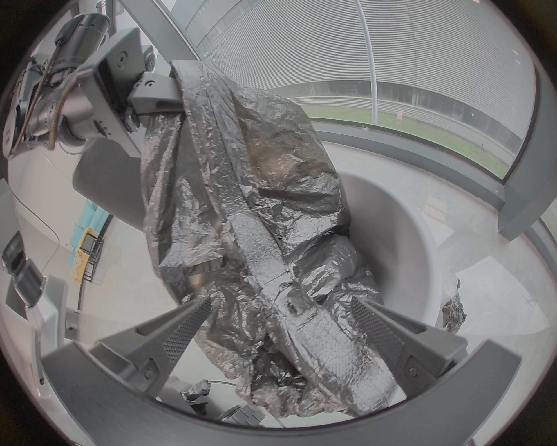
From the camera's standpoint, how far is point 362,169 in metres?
0.421

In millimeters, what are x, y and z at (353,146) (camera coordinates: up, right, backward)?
(278, 269, -472)

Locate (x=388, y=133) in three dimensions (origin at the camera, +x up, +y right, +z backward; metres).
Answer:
(0.306, 0.369, -0.391)

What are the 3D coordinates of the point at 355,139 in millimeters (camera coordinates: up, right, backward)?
(293, 266, -447)

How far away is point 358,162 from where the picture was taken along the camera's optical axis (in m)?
0.438

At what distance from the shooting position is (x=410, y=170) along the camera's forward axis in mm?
352

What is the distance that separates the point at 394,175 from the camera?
0.367 metres

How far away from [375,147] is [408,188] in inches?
7.04

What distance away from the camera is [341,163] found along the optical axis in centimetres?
46.2

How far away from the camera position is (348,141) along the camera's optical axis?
1.550 feet

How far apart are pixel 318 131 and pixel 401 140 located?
0.308 m

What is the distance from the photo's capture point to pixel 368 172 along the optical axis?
1.332 feet

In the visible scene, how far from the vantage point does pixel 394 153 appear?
14.82 inches

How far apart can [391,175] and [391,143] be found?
0.109 m

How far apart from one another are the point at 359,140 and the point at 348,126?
0.308 ft

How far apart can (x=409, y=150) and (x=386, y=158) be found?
3.16 inches

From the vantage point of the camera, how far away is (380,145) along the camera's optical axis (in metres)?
0.394
